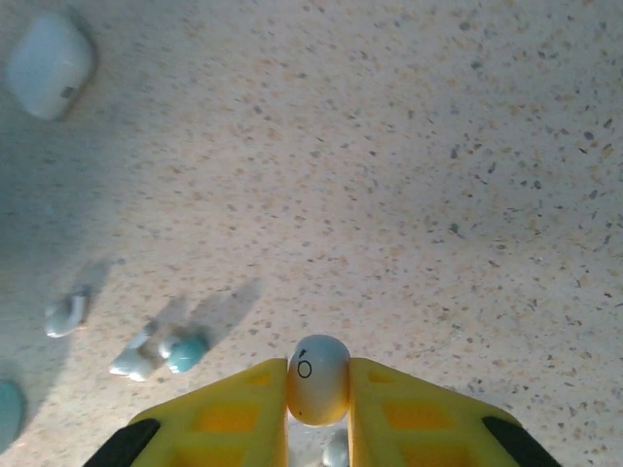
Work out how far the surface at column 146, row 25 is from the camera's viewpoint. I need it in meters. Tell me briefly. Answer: Around 0.218 m.
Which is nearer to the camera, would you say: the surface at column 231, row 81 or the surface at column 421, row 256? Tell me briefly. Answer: The surface at column 421, row 256.
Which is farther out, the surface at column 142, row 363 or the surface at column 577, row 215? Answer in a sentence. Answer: It would be the surface at column 142, row 363.
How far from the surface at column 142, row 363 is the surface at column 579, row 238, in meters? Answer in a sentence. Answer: That's roughly 0.223 m.
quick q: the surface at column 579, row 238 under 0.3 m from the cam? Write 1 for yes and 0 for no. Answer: 1
